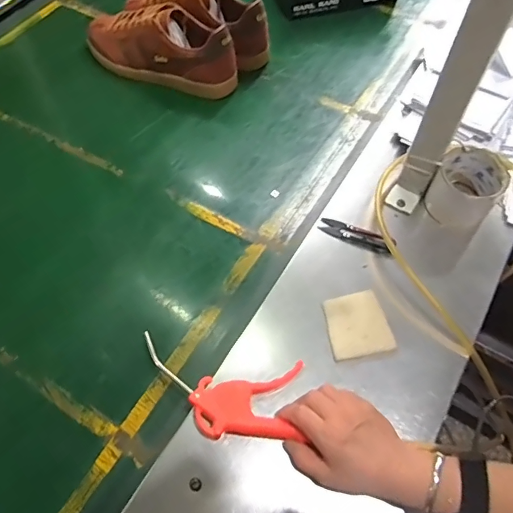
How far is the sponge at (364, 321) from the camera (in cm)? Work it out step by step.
Edges: (352, 293), (366, 356)
Actual span parallel to the image plane ≈ 7.5 cm
Span in pixels = √((366 − 352)² + (356 − 293)²) = 65 px
Focal length ≈ 460 px
Depth = focal length × actual span ÷ span in pixels = 460 × 7.5 ÷ 65 = 53.1 cm
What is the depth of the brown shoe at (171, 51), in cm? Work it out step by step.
Edges: (87, 30), (237, 69)
Actual span parallel to the image plane ≈ 26.1 cm
Span in pixels = √((237 − 87)² + (69 − 30)²) = 155 px
Depth = focal length × actual span ÷ span in pixels = 460 × 26.1 ÷ 155 = 77.5 cm
